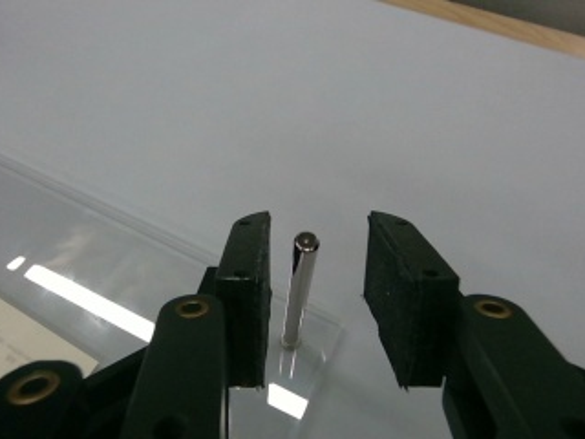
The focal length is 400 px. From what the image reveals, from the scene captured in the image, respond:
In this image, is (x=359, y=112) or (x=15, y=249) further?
(x=359, y=112)

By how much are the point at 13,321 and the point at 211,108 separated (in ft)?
0.448

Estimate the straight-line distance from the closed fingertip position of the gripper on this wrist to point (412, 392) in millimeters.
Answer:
70

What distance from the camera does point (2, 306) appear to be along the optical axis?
0.148 metres

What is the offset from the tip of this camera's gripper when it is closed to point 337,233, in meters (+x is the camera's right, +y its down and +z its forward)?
(0.013, 0.000, 0.064)

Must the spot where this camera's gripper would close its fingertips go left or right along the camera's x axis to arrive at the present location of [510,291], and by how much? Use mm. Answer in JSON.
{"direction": "right", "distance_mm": 83}

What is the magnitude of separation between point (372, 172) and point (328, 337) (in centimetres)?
8.7

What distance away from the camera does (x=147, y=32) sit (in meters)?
0.259

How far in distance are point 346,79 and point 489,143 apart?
8.9 cm

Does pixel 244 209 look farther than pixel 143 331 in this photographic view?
Yes

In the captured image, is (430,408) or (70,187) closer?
(430,408)

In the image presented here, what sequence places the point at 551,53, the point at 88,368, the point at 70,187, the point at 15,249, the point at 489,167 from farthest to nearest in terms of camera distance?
the point at 551,53 → the point at 489,167 → the point at 70,187 → the point at 15,249 → the point at 88,368

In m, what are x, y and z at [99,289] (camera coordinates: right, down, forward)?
(-0.076, 0.028, 0.155)

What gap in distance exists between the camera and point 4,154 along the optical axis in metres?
0.192

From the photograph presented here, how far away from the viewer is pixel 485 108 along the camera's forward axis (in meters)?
0.231

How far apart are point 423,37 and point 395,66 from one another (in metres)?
0.042

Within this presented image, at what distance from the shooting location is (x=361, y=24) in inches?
10.83

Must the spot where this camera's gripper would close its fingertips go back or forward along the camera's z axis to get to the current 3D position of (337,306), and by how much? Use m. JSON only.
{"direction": "forward", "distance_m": 0.044}

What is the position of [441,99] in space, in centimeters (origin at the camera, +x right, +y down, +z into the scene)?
(8.7, -7.0, 23.4)

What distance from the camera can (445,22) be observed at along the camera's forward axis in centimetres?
28.3

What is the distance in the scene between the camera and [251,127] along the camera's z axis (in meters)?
0.212

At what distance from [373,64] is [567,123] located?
0.381 feet

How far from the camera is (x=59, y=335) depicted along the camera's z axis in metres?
0.144

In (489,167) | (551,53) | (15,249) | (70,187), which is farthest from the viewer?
(551,53)

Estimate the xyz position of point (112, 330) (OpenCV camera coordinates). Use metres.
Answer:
(-0.067, 0.041, 0.146)

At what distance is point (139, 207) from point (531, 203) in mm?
184

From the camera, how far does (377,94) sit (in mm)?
233
